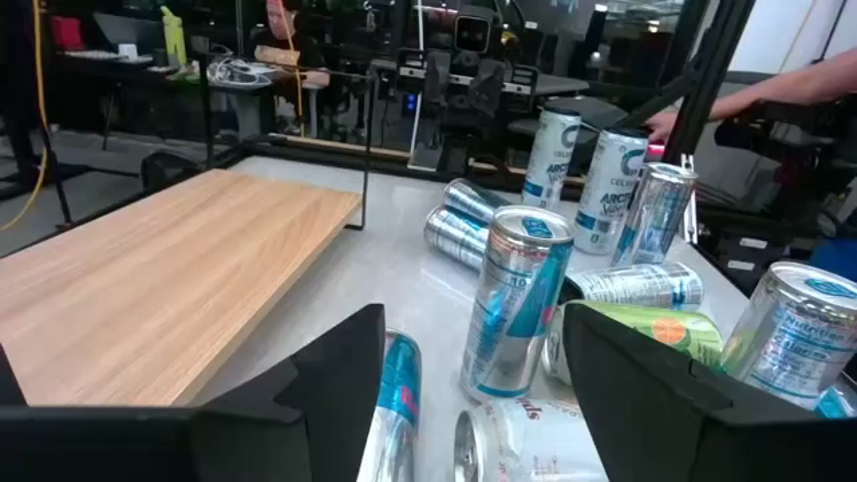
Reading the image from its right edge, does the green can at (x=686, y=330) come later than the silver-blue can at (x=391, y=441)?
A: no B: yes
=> A
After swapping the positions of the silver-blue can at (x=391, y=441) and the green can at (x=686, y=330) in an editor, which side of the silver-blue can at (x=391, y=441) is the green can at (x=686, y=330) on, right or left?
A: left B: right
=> A
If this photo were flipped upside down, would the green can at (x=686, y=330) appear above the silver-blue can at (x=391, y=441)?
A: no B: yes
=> A
